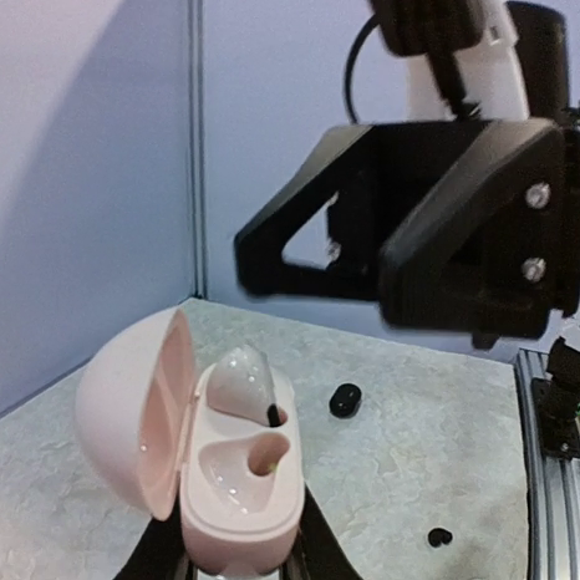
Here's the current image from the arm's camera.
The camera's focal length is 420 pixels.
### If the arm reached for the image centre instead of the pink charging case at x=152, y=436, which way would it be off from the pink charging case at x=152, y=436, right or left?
right

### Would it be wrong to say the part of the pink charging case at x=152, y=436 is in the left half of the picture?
no

